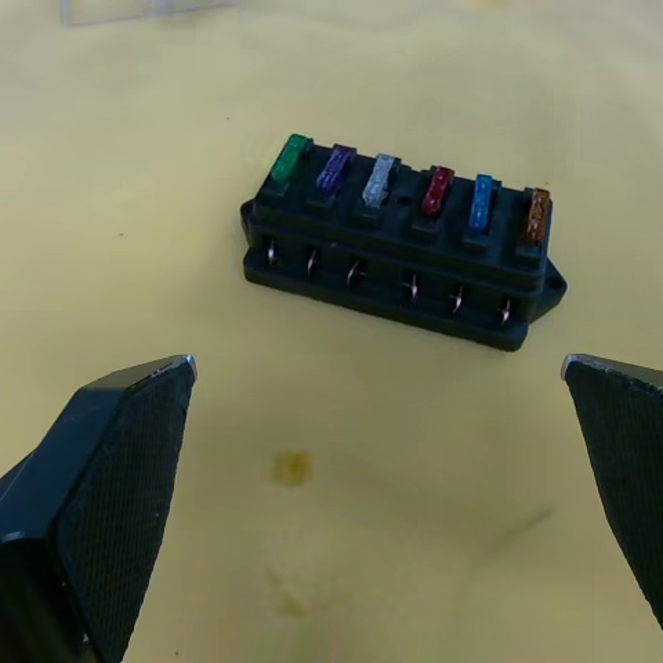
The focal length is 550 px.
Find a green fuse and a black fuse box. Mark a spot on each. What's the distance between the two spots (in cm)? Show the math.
Green fuse: at (296, 144), depth ≈ 17.6 cm
Black fuse box: at (434, 249), depth ≈ 15.8 cm
Gap in the image plane ≈ 5.5 cm
Depth gap = 17.6 − 15.8 = 1.8 cm
Straight-line distance = √(gap in the image plane² + depth gap²) = √(5.5² + 1.8²) = 5.8 cm
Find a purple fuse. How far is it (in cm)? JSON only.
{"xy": [330, 178], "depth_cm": 16.5}
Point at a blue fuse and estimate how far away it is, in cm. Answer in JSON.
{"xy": [484, 185], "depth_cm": 16.1}
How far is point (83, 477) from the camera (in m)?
0.061
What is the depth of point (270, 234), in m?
0.171
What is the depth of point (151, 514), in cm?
8.0
